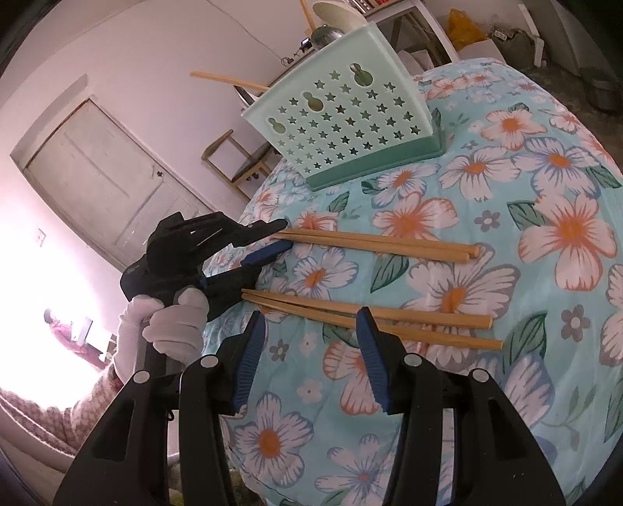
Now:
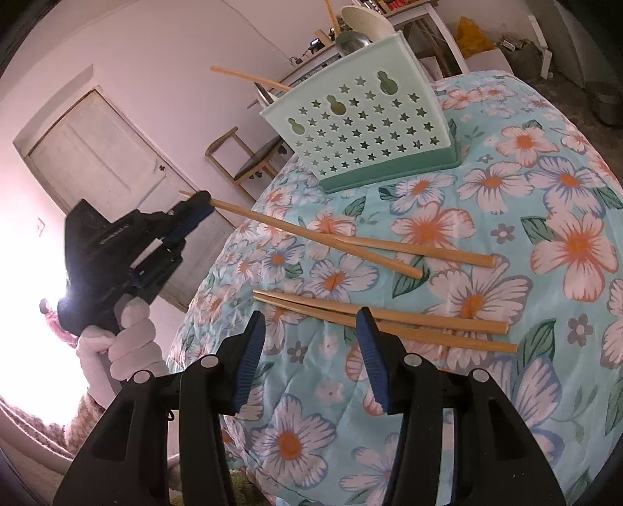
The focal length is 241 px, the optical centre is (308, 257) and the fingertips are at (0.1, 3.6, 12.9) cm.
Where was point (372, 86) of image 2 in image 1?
[347, 79]
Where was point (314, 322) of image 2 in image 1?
[296, 319]
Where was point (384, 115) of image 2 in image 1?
[361, 107]
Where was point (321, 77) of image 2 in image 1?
[296, 74]
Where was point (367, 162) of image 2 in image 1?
[349, 157]
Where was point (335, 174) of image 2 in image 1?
[320, 171]
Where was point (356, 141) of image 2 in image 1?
[337, 136]
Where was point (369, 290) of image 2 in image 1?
[348, 286]
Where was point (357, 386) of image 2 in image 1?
[334, 384]
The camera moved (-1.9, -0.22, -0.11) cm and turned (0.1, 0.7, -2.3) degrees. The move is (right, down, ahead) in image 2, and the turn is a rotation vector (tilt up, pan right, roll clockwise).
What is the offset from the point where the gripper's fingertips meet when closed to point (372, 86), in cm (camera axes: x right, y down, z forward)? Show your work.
In image 1: (347, 79)
Lens distortion: too large to triangulate
Depth ~ 17.1 cm
Right of the camera ~ 5.8 cm
Down from the camera ~ -15.5 cm
From the fingertips = (right, down, depth) - fingertips = (5.8, -15.5, 17.1) - (0.1, 3.6, 12.9) = (5.7, -19.1, 4.2) cm
Between the fingers? no
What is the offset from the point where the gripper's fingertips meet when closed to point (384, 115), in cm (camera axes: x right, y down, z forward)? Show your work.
In image 1: (361, 107)
Lens distortion: too large to triangulate
Depth ~ 19.2 cm
Right of the camera ~ 7.2 cm
Down from the camera ~ -13.7 cm
From the fingertips = (right, down, depth) - fingertips = (7.2, -13.7, 19.2) - (0.1, 3.6, 12.9) = (7.1, -17.3, 6.3) cm
Between the fingers? no
